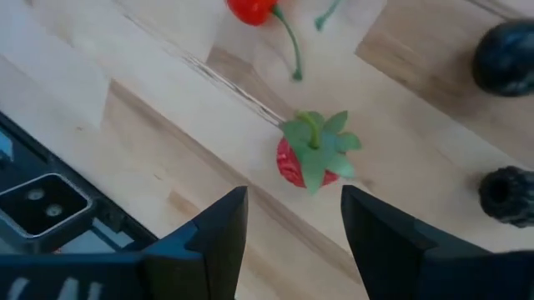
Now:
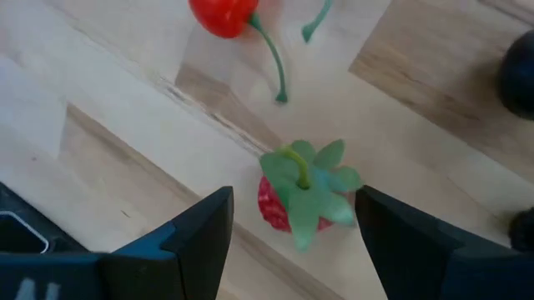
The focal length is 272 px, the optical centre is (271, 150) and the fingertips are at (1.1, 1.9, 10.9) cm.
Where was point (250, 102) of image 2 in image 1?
[270, 79]
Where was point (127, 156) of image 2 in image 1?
[159, 124]
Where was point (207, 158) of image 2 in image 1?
[230, 126]
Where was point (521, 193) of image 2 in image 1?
[491, 158]
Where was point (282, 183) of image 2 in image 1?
[296, 144]
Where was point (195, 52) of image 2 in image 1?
[225, 36]
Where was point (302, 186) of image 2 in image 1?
[312, 147]
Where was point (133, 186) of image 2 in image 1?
[164, 151]
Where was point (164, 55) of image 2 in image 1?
[198, 38]
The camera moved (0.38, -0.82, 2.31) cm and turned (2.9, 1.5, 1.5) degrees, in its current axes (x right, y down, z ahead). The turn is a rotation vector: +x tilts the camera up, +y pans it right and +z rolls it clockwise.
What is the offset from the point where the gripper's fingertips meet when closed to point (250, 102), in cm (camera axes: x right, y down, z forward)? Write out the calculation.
In image 1: (270, 79)
Lens distortion: small
Without the rotation = (270, 79) rotated by (-2.9, -1.5, -1.5) degrees = (261, 94)
Shift in x = 261 - 250 = 11 px
Pixels from centre = 261 - 271 = -10 px
Depth = (focal length * move right - pixels from centre * move ahead) / shift = (272 * 0.38 - (-10) * 2.31) / 11 = (103.36 - (-23.1)) / 11 = 126.46 / 11 = 11.5 cm
Right of the camera = (x - centre x) * depth / focal length = (250 - 271) * 11.5 / 272 = -0.9 cm
Down from the camera = (y - centre y) * depth / focal length = (102 - 150) * 11.5 / 272 = -2.0 cm
From the fingertips = (right, down, depth) - fingertips = (-0.9, -2.0, 11.5) - (1.1, 1.9, 10.9) = (-2.0, -3.9, 0.6) cm
Between the fingers? no
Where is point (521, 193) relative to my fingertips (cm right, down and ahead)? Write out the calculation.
In image 1: (491, 158)
Lens distortion: small
Without the rotation = (491, 158) rotated by (-2.9, -1.5, -1.5) degrees = (480, 166)
Shift in x = 480 - 521 = -41 px
Pixels from centre = 480 - 271 = 209 px
Depth = (focal length * move right - pixels from centre * move ahead) / shift = (272 * 0.38 - 209 * 2.31) / (-41) = (103.36 - 482.79) / (-41) = -379.43 / (-41) = 9.3 cm
Right of the camera = (x - centre x) * depth / focal length = (521 - 271) * 9.3 / 272 = 8.5 cm
Down from the camera = (y - centre y) * depth / focal length = (193 - 150) * 9.3 / 272 = 1.5 cm
From the fingertips = (right, down, depth) - fingertips = (8.5, 1.5, 9.3) - (1.1, 1.9, 10.9) = (7.4, -0.4, -1.6) cm
Between the fingers? no
